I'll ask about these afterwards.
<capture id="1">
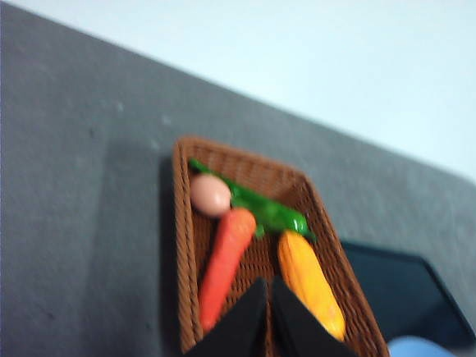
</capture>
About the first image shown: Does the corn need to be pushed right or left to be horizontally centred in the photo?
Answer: left
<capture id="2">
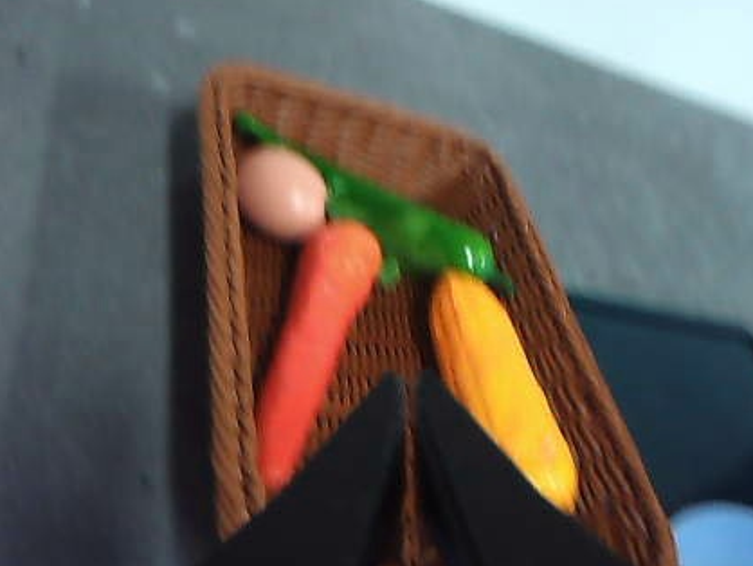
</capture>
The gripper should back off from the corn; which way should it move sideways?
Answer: left
